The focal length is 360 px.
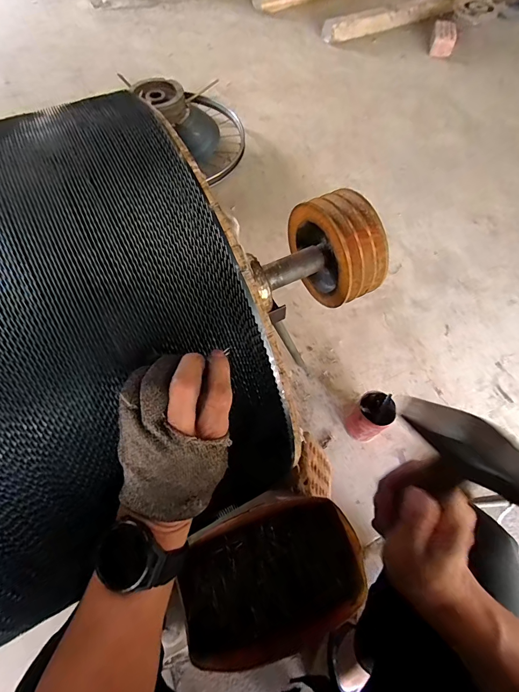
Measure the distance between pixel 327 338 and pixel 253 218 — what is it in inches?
21.07

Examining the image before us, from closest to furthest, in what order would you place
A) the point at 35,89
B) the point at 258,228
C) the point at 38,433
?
1. the point at 38,433
2. the point at 258,228
3. the point at 35,89

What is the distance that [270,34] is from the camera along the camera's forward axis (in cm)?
194.8

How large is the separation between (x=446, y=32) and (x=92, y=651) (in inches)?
103.94

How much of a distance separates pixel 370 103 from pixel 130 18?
1354 millimetres

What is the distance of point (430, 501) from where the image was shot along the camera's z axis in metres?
0.267

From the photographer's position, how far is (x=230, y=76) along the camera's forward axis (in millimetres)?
1700

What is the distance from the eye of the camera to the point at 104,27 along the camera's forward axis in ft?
6.122

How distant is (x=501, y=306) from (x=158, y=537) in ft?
4.014

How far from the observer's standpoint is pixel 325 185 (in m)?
1.396

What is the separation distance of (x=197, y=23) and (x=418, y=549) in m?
2.373

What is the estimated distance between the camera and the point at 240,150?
139.7 centimetres

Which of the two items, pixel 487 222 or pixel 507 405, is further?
pixel 487 222

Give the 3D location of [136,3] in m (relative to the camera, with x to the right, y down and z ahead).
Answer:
(-0.674, -1.872, 1.989)

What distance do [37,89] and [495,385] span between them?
2.129m

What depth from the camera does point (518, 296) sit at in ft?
3.770

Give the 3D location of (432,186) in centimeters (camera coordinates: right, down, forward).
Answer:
(67.7, -62.6, 142.5)

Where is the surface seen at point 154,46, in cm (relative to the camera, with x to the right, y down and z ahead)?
(-50.5, -144.1, 175.1)

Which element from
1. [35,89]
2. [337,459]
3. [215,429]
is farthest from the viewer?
[35,89]

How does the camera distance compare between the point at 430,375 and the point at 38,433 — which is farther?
the point at 430,375

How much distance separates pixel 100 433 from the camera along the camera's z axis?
0.996ft

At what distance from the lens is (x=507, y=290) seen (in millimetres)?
1159
